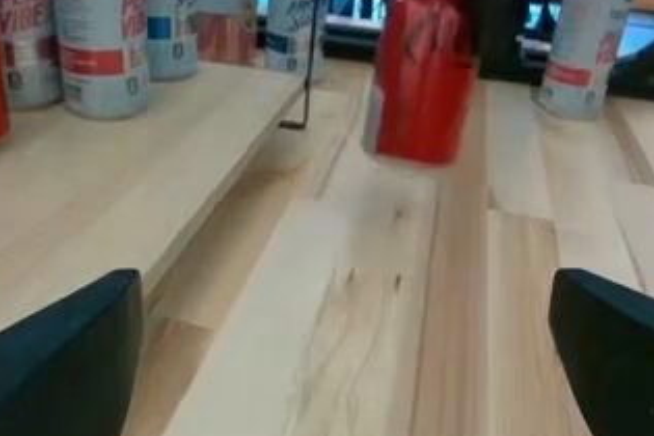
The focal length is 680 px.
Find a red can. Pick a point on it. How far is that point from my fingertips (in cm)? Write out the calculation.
Where the fingertips would meet: at (348, 301), depth: about 11.0 cm
Red can: at (426, 48), depth: about 38.1 cm
Forward = object depth - fingertip depth = 38.1 - 11.0 = 27.1 cm
Right of the fingertips: about 7.0 cm
Down from the fingertips: about -9.6 cm
Straight-line distance = sqrt(forward^2 + right^2 + down^2) = sqrt(27.1^2 + 7.0^2 + (-9.6)^2) = 29.6 cm
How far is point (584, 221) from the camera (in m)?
0.460
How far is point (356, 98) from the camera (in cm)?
63.9
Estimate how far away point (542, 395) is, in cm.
31.1
